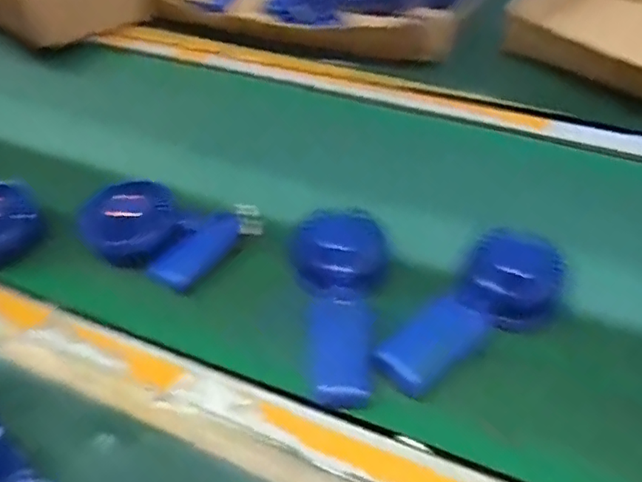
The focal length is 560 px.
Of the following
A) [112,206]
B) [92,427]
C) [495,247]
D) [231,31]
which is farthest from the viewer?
[231,31]

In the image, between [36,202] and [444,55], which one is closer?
[36,202]

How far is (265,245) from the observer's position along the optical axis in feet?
1.87

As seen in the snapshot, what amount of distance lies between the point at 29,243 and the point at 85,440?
21.6 centimetres

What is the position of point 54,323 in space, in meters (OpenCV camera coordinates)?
(-0.217, 0.067, 0.458)

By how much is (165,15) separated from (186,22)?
0.126 feet

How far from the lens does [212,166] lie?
0.76 metres

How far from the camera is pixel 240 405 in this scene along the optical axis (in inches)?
16.17

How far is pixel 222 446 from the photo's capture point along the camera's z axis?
39.6cm

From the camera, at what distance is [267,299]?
594 millimetres

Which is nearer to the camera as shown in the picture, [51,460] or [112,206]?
[51,460]

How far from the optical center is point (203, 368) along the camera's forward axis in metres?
0.44

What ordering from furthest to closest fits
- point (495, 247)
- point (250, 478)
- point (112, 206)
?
point (112, 206) > point (495, 247) > point (250, 478)

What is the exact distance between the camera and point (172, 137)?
87.2cm

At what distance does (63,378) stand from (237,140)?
16.16 inches

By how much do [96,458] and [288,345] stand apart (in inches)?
9.79

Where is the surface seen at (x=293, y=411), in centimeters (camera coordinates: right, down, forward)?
(-2.0, 12.4, 40.9)

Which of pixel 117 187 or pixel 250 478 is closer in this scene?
pixel 250 478

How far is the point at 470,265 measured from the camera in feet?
1.54

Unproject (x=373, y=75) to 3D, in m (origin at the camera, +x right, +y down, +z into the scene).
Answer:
(0.068, -0.216, 0.737)

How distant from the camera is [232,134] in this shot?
0.76 m

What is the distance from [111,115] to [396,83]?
43.5cm

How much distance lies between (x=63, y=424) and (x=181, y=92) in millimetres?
585
